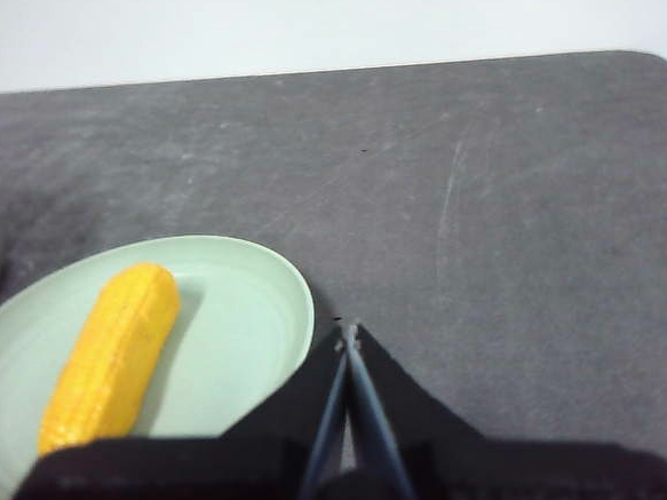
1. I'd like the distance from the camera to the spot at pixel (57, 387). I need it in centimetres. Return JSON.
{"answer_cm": 24}
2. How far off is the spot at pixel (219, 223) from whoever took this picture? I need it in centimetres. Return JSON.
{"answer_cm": 42}
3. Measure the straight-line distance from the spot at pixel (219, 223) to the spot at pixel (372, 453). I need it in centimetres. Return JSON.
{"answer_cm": 35}
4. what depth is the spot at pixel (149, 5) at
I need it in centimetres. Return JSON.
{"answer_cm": 71}
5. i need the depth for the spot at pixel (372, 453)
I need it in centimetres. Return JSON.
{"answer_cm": 10}
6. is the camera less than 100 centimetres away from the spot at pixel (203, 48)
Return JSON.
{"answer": true}
